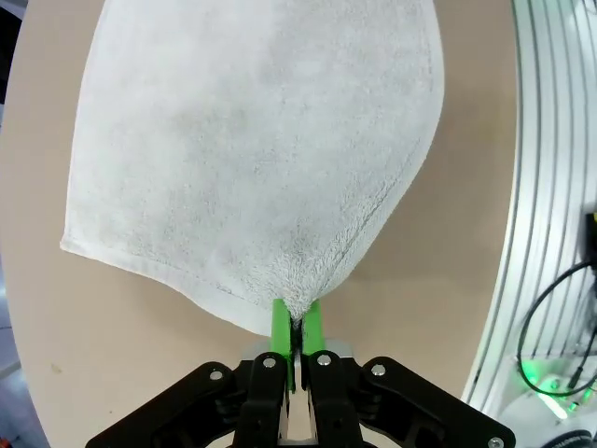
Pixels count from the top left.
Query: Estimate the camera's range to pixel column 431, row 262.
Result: The depth of pixel column 431, row 262 is 265 mm.
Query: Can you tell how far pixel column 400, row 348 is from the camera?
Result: Looking through the camera, pixel column 400, row 348 is about 280 mm away.
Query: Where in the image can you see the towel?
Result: column 253, row 159
